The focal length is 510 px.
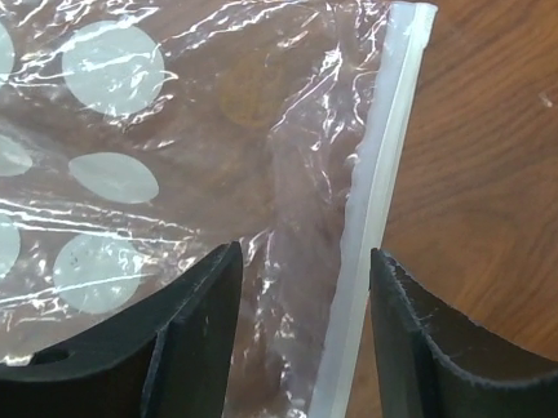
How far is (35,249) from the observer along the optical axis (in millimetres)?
189

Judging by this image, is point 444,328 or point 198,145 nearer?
point 444,328

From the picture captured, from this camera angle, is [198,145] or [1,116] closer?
[1,116]

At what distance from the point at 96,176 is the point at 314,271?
89mm

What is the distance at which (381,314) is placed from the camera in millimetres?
114

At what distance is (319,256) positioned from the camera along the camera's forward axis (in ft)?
0.644

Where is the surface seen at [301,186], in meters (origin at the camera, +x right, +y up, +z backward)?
(0.009, 0.009, -0.191)

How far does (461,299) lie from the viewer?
0.203m

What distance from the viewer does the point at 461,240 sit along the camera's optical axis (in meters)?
0.204

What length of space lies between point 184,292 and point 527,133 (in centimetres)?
17.0

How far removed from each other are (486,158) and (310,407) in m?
0.123

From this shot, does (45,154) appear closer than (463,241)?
Yes

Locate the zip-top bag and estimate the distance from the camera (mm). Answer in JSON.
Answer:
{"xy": [169, 151], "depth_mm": 194}

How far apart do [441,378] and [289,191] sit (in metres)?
0.139

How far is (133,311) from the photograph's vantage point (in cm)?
10.0

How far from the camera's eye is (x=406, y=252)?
0.201m

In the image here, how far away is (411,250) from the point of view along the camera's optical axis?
0.662 feet

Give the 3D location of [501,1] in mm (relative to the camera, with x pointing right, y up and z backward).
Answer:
(99, 92, -210)
